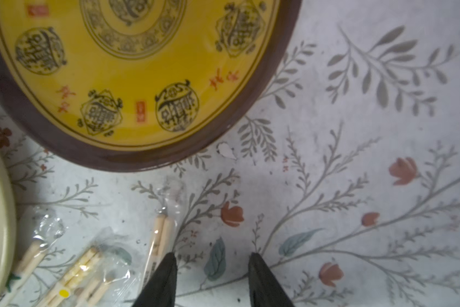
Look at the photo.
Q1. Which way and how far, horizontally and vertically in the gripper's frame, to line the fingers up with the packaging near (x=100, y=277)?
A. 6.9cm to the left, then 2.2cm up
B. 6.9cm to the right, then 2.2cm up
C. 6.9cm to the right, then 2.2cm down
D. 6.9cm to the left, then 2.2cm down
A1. D

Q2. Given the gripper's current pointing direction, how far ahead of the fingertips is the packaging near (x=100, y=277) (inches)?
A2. 0.3in.

